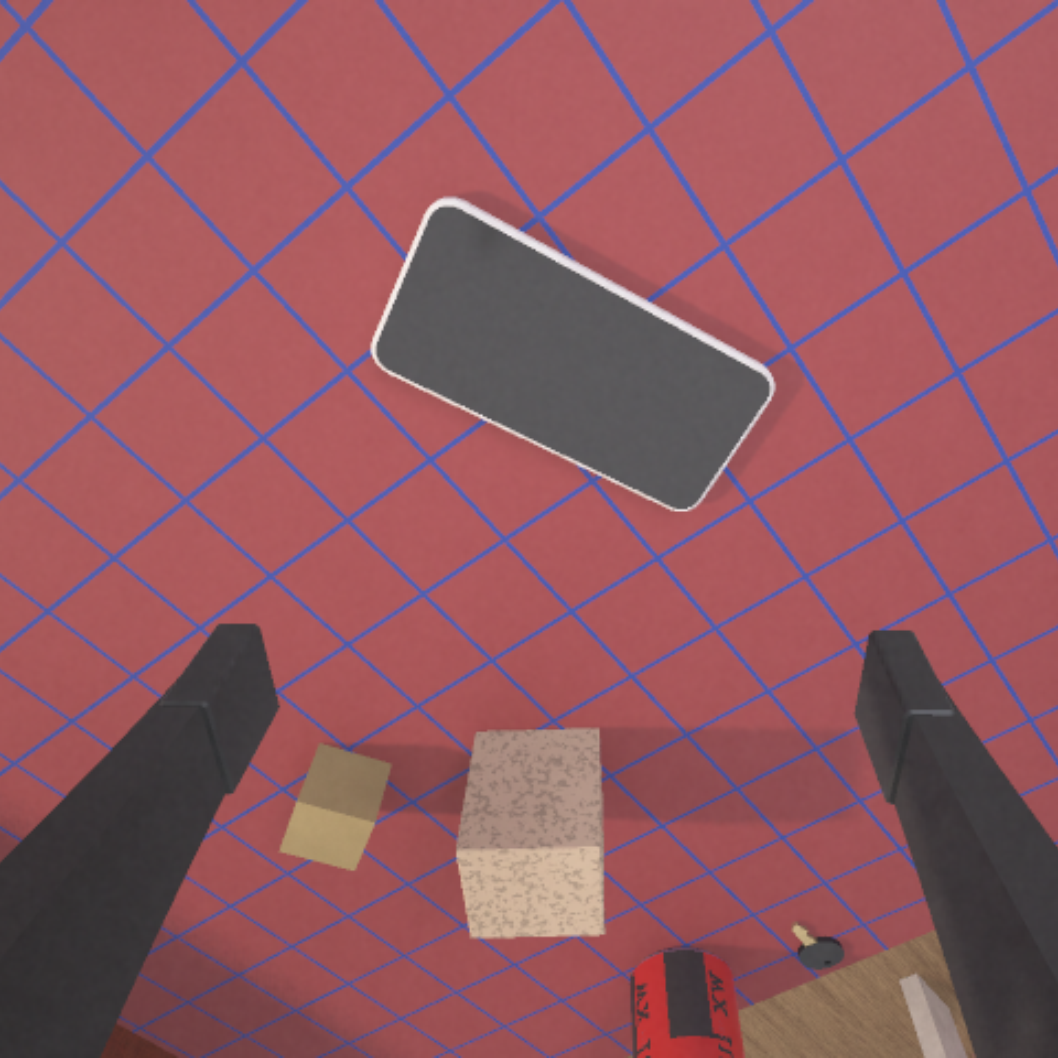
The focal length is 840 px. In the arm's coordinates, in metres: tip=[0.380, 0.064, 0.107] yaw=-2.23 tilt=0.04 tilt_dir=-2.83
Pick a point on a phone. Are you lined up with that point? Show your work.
Phone: pixel (567, 358)
Going straight down, the gripper lands at: (578, 339)
Error right in the image ≈ -0.004 m
Error up in the image ≈ -0.007 m
Image right, in the arm's axes = (cos(yaw), sin(yaw)) = (cos(-2.23), sin(-2.23)) = (-0.612, -0.790)
Image up, in the arm's axes = (-sin(yaw), cos(yaw)) = (0.790, -0.612)
Move = error right · image right + error up · image up = -0.004 · (-0.612, -0.790) + (-0.007) · (0.790, -0.612) = (-0.003, 0.007) m
Goal = tip + move = (0.380, 0.064) + (-0.003, 0.007) = (0.377, 0.071) m
Distance to move = √((-0.003)² + 0.007²) = 0.008 m
Lined up (within 0.02 m)? 0.008 < 0.02, so yes
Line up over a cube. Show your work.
Cube: pixel (336, 807)
Going straight down, the gripper lands at: (578, 339)
Error right in the image ≈ -0.122 m
Error up in the image ≈ -0.225 m
Image right, in the arm's axes = (cos(yaw), sin(yaw)) = (cos(-2.23), sin(-2.23)) = (-0.612, -0.790)
Image up, in the arm's axes = (-sin(yaw), cos(yaw)) = (0.790, -0.612)
Move = error right · image right + error up · image up = -0.122 · (-0.612, -0.790) + (-0.225) · (0.790, -0.612) = (-0.103, 0.234) m
Goal = tip + move = (0.380, 0.064) + (-0.103, 0.234) = (0.277, 0.298) m
Distance to move = √((-0.103)² + 0.234²) = 0.256 m
Lined up already (within 0.02 m)? 0.256 ≥ 0.02, so no
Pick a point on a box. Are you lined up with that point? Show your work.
Box: pixel (534, 834)
Going straight down, the gripper lands at: (578, 339)
Error right in the image ≈ -0.022 m
Error up in the image ≈ -0.208 m
Image right, in the arm's axes = (cos(yaw), sin(yaw)) = (cos(-2.23), sin(-2.23)) = (-0.612, -0.790)
Image up, in the arm's axes = (-sin(yaw), cos(yaw)) = (0.790, -0.612)
Move = error right · image right + error up · image up = -0.022 · (-0.612, -0.790) + (-0.208) · (0.790, -0.612) = (-0.151, 0.145) m
Goal = tip + move = (0.380, 0.064) + (-0.151, 0.145) = (0.229, 0.209) m
Distance to move = √((-0.151)² + 0.145²) = 0.209 m
Lined up (within 0.02 m)? 0.209 ≥ 0.02, so no
